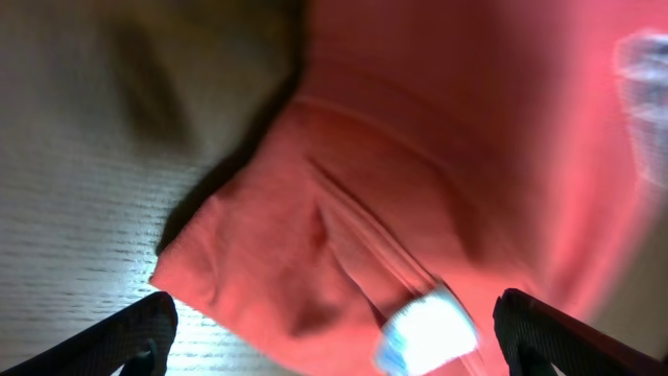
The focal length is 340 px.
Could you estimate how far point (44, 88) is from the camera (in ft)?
0.37

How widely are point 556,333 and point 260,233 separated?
0.11 m

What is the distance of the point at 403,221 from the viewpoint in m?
0.17

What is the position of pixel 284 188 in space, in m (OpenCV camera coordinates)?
(-0.023, 0.000, 0.148)

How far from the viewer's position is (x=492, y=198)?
198mm

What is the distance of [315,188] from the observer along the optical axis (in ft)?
0.49

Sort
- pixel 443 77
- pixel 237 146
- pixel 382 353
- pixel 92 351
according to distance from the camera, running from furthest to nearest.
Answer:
pixel 382 353
pixel 443 77
pixel 237 146
pixel 92 351

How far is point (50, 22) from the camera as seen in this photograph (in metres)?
0.11

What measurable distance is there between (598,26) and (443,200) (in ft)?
0.44

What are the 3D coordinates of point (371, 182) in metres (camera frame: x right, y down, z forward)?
(0.016, -0.003, 0.161)

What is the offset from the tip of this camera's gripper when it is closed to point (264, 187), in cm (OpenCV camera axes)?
(-3.0, -3.4, 5.1)

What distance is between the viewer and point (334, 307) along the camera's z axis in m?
0.17

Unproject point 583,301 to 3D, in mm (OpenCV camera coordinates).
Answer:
(203, 93, 276)

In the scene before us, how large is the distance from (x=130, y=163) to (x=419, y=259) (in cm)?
13.8

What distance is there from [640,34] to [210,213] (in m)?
0.26

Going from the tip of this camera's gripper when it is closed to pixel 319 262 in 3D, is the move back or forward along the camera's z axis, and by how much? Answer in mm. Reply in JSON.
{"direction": "forward", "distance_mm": 63}

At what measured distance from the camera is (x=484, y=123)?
0.596 ft

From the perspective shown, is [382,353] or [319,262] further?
[382,353]

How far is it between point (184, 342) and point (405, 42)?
6.77 inches

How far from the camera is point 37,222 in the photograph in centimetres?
12.4

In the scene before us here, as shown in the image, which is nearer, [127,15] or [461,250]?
[127,15]

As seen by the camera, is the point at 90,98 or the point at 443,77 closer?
the point at 90,98

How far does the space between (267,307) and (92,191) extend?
0.09m

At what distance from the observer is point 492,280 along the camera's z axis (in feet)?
0.67

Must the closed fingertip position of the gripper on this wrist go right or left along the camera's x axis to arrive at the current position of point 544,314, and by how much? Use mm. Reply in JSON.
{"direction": "right", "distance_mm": 48}

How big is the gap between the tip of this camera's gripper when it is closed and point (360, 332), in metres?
0.09

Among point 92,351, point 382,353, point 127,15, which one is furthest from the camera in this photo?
point 382,353
